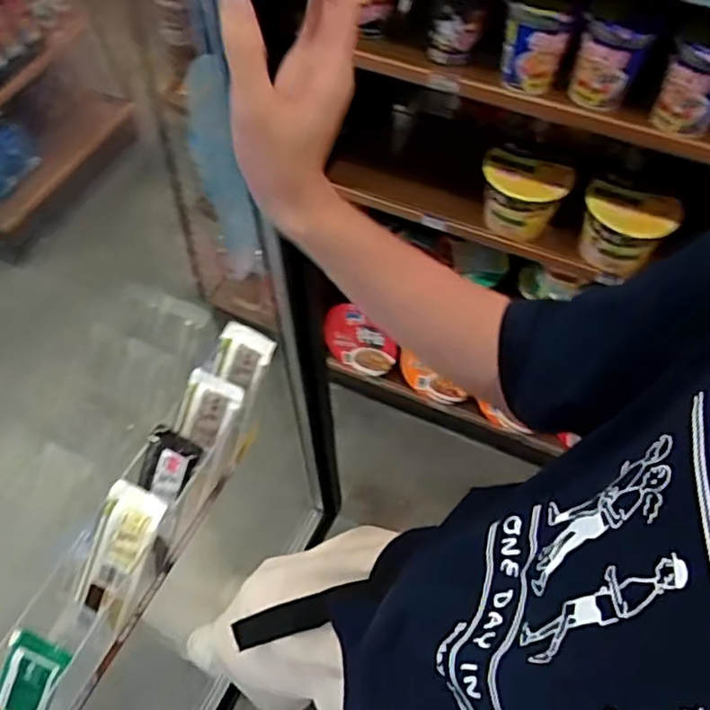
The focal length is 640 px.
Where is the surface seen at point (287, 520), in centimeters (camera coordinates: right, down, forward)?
(-16.3, 39.8, 152.8)

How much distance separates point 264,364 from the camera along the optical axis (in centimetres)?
53.1

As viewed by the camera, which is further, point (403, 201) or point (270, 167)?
point (403, 201)

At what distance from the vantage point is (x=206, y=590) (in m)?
1.31

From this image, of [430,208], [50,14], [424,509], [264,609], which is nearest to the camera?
[264,609]

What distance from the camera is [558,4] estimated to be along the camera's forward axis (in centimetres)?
73.4

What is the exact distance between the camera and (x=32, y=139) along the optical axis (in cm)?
185.0

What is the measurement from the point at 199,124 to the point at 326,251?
91.3 cm

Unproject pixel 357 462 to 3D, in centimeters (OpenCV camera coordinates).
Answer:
(0.6, 26.8, 158.6)

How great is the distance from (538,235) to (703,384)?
0.81m

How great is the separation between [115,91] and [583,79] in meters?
1.72

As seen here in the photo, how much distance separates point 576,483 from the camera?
36.3 cm

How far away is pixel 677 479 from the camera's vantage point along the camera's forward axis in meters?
0.27

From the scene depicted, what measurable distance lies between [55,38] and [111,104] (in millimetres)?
274

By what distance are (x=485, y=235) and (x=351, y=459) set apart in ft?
2.36

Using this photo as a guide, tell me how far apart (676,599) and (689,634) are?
0.044 feet

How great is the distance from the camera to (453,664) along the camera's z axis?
0.36 m

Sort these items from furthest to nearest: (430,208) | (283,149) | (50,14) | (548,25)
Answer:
(50,14), (430,208), (548,25), (283,149)

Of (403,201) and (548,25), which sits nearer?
(548,25)

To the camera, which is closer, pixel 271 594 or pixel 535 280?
pixel 271 594

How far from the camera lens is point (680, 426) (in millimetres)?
288

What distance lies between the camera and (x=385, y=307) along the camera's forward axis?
0.45 m

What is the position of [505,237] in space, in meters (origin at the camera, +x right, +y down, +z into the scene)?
(0.252, -0.197, 1.066)
